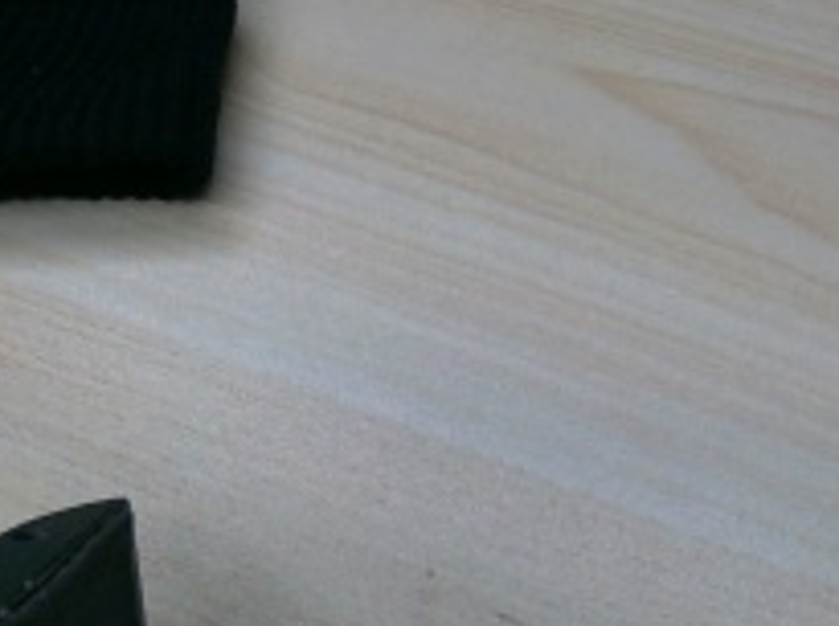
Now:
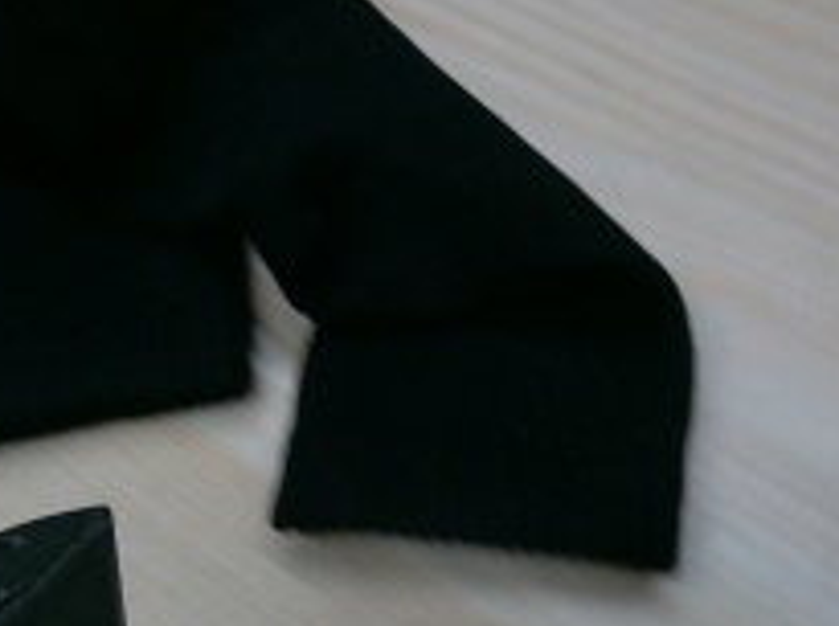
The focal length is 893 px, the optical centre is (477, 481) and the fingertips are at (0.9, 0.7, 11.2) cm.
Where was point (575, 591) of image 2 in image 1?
[112, 235]
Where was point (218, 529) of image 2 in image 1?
out of view
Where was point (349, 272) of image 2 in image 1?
out of view
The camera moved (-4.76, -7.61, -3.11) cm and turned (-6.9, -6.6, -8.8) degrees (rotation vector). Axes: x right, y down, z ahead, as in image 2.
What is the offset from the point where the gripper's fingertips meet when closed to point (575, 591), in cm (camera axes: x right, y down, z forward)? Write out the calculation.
In image 1: (112, 235)
Lens distortion: small
Without the rotation = (112, 235) rotated by (6.9, 6.6, 8.8) degrees = (263, 80)
Shift in y = 80 - 591 = -511 px
Pixels from centre = 80 - 481 = -401 px
Depth = (focal length * move down - pixels from centre * move ahead) / shift = (893 * (-7.61) - (-401) * (-3.11)) / (-511) = (-6795.73 - 1247.11) / (-511) = -8042.84 / (-511) = 15.7 cm
Right of the camera = (x - centre x) * depth / focal length = (575 - 477) * 15.7 / 893 = 1.7 cm
Down from the camera = (y - centre y) * depth / focal length = (591 - 481) * 15.7 / 893 = 1.9 cm
From the fingertips = (right, down, depth) - fingertips = (1.7, 1.9, 15.7) - (0.9, 0.7, 11.2) = (0.8, 1.2, 4.5) cm
Between the fingers? no
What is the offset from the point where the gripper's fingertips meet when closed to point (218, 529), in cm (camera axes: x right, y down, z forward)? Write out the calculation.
In image 1: out of view, so can't triangulate
Depth: about 16.5 cm
Right of the camera = (x - centre x) * depth / focal length = (218 - 477) * 16.5 / 893 = -4.8 cm
Down from the camera = (y - centre y) * depth / focal length = (529 - 481) * 16.5 / 893 = 0.9 cm
From the fingertips = (right, down, depth) - fingertips = (-4.8, 0.9, 16.5) - (0.9, 0.7, 11.2) = (-5.7, 0.2, 5.3) cm
Between the fingers? no
